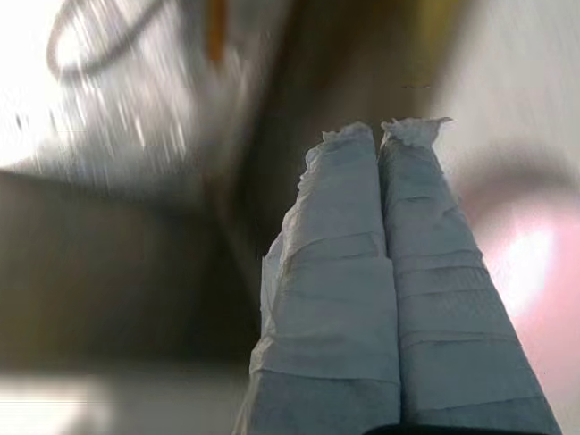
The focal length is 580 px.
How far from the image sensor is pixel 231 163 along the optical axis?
0.48 meters

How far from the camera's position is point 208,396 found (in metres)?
0.31

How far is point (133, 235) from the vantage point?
0.43 metres

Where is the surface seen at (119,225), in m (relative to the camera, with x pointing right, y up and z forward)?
(-0.127, -0.005, 0.437)

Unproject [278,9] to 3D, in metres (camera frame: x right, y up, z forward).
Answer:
(-0.009, 0.160, 0.435)

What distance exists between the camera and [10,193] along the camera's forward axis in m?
0.42

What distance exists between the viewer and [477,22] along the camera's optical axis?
278mm

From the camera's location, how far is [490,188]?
30.4 centimetres

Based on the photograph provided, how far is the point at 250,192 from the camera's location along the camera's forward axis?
45.5cm

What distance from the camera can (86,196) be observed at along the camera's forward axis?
17.73 inches
